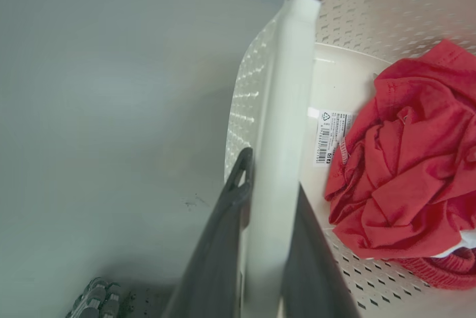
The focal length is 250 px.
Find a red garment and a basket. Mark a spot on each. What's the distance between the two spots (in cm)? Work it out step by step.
Red garment: at (442, 159), depth ≈ 20.8 cm
Basket: at (368, 18), depth ≈ 19.9 cm
Gap in the image plane ≈ 13.5 cm
Depth gap = 20.8 − 19.9 = 0.9 cm
Distance = √(gap in the image plane² + depth gap²) = √(13.5² + 0.9²) = 13.5 cm
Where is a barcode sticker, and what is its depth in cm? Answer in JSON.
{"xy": [334, 121], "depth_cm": 25.9}
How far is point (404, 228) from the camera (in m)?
0.21
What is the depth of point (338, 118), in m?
0.26
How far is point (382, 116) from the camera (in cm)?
25.1
